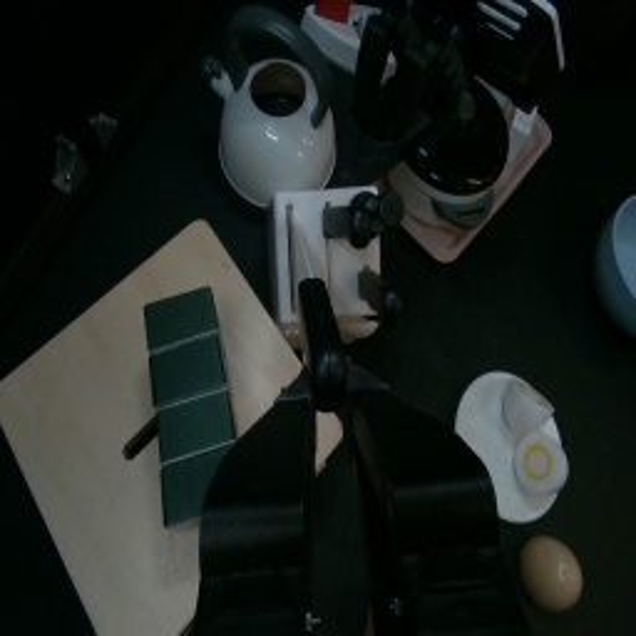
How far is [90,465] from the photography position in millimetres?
229

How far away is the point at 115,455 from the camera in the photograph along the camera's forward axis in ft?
0.759

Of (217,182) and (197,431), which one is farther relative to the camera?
(217,182)

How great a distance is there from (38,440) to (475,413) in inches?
12.82

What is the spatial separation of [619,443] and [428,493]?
0.385m

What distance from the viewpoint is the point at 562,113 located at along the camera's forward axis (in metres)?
0.453

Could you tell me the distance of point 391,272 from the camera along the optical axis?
0.378 m

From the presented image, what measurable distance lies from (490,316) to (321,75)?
0.746ft

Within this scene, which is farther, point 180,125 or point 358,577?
point 180,125

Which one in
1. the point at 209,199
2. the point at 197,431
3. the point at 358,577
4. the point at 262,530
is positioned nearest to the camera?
the point at 262,530

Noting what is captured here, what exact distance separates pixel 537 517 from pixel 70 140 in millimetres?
503

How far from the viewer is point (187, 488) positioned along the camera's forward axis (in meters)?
0.198

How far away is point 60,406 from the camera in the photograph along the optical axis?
236mm

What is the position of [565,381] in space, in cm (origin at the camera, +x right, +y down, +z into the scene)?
(23.2, 4.3, 36.4)

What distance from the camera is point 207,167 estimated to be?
0.398 metres

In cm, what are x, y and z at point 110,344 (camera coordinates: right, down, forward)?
(-13.3, 1.1, 24.8)

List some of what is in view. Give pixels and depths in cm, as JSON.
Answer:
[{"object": "round white kettle", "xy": [262, 130], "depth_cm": 34.2}]

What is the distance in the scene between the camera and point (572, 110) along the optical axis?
45.5 centimetres
